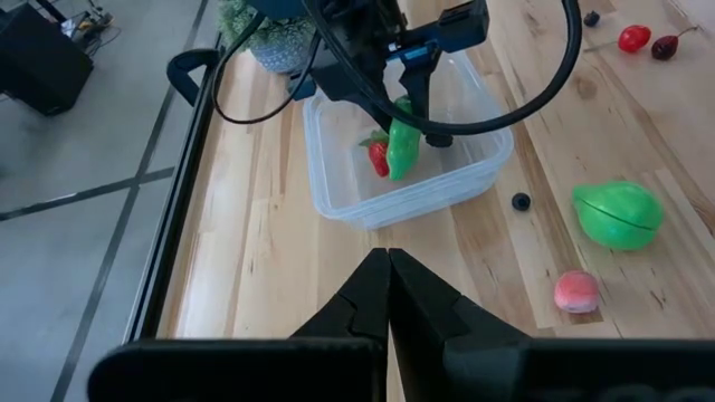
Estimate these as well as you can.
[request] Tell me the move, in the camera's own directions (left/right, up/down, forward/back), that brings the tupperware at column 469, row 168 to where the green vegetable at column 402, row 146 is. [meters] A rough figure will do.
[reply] left by 0.04 metres, up by 0.02 metres, forward by 0.06 metres
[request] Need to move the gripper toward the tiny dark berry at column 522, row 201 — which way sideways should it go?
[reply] right
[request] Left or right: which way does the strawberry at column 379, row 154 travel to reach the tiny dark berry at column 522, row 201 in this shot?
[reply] right
